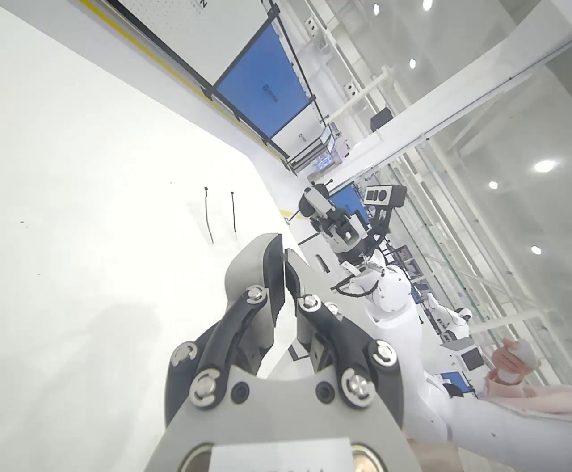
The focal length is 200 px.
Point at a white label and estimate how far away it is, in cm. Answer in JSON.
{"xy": [320, 454], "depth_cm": 4.6}
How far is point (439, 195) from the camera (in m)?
3.77
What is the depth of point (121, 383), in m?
0.17
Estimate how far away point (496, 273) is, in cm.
348.0
